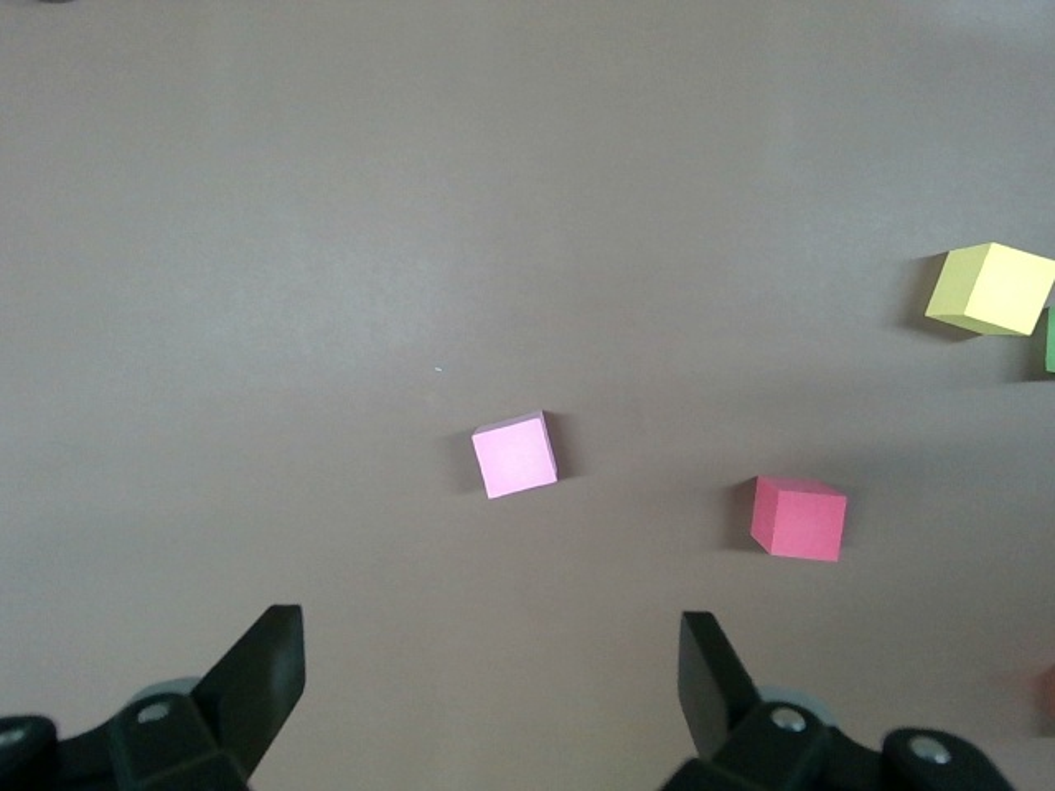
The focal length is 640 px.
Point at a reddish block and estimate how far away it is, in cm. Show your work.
Location: (800, 514)
Opposite edges: (753, 513), (843, 523)
Size in the image = sqrt((843 - 753)^2 + (523 - 513)^2) = 91 px
Actual size: about 7.8 cm
Distance from the camera = focal length * actual size / size in the image = 640 * 7.8 / 91 = 54.9 cm
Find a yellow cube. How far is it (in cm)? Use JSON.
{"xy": [994, 287], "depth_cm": 53.2}
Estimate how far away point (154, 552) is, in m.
0.653
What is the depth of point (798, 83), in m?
0.576
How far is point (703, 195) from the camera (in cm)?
59.1
